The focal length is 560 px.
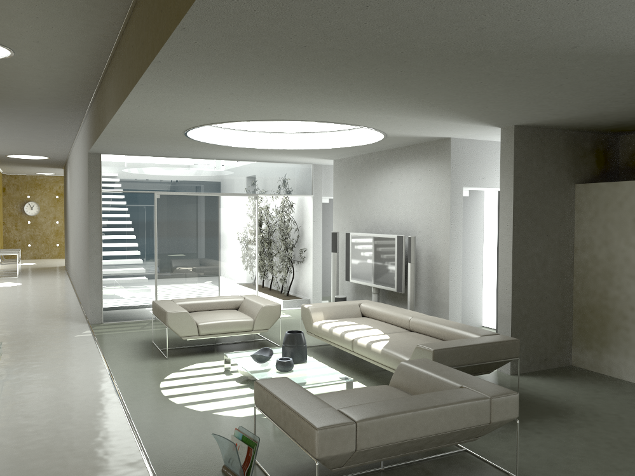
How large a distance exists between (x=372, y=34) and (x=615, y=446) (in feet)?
11.5

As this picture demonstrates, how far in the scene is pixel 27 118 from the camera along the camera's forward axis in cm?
923

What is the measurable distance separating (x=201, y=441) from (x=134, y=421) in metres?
0.77

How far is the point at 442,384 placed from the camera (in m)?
3.96

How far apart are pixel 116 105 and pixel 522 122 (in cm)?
409

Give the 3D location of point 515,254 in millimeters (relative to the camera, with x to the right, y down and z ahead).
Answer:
(2147, 179, 6095)

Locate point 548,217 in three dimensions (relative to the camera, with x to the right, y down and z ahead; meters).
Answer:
(2.59, -0.23, 6.29)

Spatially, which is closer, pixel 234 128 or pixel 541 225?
pixel 541 225

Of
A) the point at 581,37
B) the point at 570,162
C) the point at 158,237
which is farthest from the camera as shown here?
the point at 158,237

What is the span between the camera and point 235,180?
9892mm

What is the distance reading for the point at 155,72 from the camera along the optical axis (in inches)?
153

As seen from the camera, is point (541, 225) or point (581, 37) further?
point (541, 225)

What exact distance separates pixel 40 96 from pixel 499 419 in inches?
274

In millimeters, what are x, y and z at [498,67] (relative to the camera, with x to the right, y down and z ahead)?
(1184, -1121, 3691)

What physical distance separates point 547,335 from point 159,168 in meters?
6.40

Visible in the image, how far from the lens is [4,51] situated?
564 cm

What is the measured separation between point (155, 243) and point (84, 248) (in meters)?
1.57

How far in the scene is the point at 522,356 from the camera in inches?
244

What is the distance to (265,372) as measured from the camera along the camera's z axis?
18.0 feet

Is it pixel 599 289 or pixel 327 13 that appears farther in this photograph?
pixel 599 289

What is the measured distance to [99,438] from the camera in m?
4.36

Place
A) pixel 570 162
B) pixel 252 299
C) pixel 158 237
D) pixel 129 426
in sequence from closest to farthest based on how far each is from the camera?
1. pixel 129 426
2. pixel 570 162
3. pixel 252 299
4. pixel 158 237

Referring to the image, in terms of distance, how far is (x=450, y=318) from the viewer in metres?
7.05
